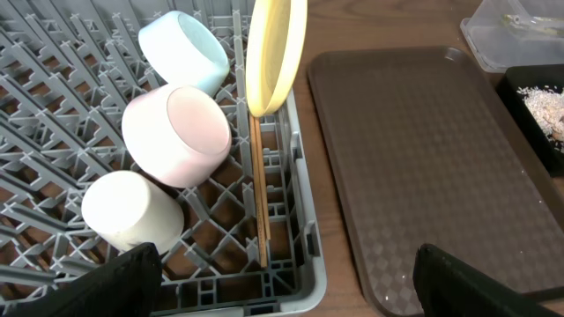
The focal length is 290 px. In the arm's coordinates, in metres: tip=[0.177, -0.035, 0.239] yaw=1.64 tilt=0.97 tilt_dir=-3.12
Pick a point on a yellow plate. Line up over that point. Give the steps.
Yellow plate: pixel (277, 35)
Where the gripper would land: (267, 299)
Error right in the picture ~ 0.001 m
Error up in the picture ~ 0.308 m
Picture right, in the arm's axes = (cos(yaw), sin(yaw)) = (cos(1.64), sin(1.64)) = (-0.069, 0.998)
Picture up, in the arm's axes = (-sin(yaw), cos(yaw)) = (-0.998, -0.069)
Move = error right * picture right + error up * picture up = 0.001 * (-0.069, 0.998) + 0.308 * (-0.998, -0.069) = (-0.307, -0.020) m
Goal = tip + move = (0.177, -0.035) + (-0.307, -0.020) = (-0.130, -0.055) m
Length of the move = sqrt((-0.307)**2 + (-0.020)**2) = 0.308 m
Lined up to begin with (within 0.02 m)? 0.308 >= 0.02, so no
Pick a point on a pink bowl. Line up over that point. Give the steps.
Pink bowl: pixel (174, 124)
Where the gripper would land: (267, 299)
Error right in the picture ~ -0.097 m
Error up in the picture ~ 0.147 m
Picture right, in the arm's axes = (cos(yaw), sin(yaw)) = (cos(1.64), sin(1.64)) = (-0.069, 0.998)
Picture up, in the arm's axes = (-sin(yaw), cos(yaw)) = (-0.998, -0.069)
Move = error right * picture right + error up * picture up = -0.097 * (-0.069, 0.998) + 0.147 * (-0.998, -0.069) = (-0.140, -0.107) m
Goal = tip + move = (0.177, -0.035) + (-0.140, -0.107) = (0.037, -0.142) m
Length of the move = sqrt((-0.140)**2 + (-0.107)**2) = 0.176 m
Lined up to begin with (within 0.02 m)? 0.176 >= 0.02, so no
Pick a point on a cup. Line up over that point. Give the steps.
Cup: pixel (134, 215)
Where the gripper would land: (267, 299)
Error right in the picture ~ -0.117 m
Error up in the picture ~ 0.059 m
Picture right, in the arm's axes = (cos(yaw), sin(yaw)) = (cos(1.64), sin(1.64)) = (-0.069, 0.998)
Picture up, in the arm's axes = (-sin(yaw), cos(yaw)) = (-0.998, -0.069)
Move = error right * picture right + error up * picture up = -0.117 * (-0.069, 0.998) + 0.059 * (-0.998, -0.069) = (-0.051, -0.121) m
Goal = tip + move = (0.177, -0.035) + (-0.051, -0.121) = (0.126, -0.156) m
Length of the move = sqrt((-0.051)**2 + (-0.121)**2) = 0.131 m
Lined up to begin with (within 0.02 m)? 0.131 >= 0.02, so no
